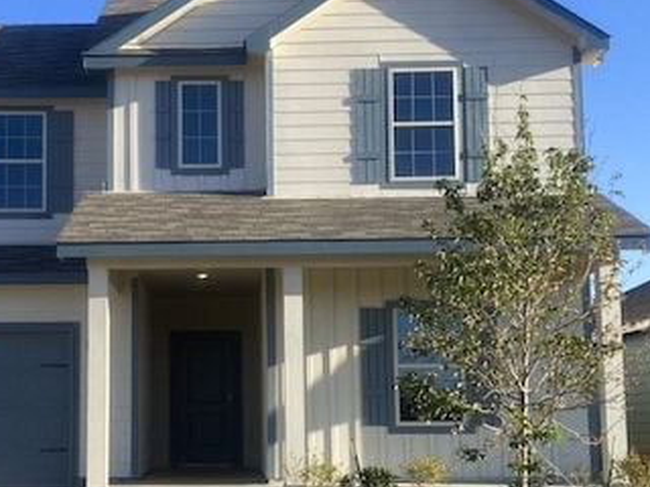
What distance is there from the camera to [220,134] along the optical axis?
15.2m

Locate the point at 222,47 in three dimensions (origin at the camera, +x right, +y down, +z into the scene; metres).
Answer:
(-1.33, -2.55, 15.22)

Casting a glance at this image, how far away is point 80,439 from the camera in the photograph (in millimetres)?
14576

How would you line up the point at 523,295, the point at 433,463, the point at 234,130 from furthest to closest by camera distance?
the point at 234,130 → the point at 433,463 → the point at 523,295

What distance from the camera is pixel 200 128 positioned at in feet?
49.9

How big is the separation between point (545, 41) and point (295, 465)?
6173 millimetres

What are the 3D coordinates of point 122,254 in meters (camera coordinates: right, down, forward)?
(-2.25, 0.13, 13.02)

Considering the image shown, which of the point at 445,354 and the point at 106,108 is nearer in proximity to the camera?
the point at 445,354

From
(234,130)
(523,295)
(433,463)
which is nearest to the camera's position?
(523,295)

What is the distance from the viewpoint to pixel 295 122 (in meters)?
14.6

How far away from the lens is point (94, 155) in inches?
640

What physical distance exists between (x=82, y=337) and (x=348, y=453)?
3632mm

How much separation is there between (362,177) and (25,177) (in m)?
4.86

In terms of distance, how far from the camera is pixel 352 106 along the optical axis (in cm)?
1470

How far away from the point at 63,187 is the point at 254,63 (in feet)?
10.6

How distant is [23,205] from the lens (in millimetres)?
16041

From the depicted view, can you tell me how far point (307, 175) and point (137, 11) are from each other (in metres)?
4.90

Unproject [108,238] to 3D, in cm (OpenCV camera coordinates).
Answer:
(-243, -6, 1308)

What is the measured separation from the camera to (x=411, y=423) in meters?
14.2

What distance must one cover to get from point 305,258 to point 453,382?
2.22 metres

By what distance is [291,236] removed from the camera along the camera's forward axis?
13.3 m

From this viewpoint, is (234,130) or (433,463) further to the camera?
(234,130)

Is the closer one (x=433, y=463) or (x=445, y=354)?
(x=445, y=354)
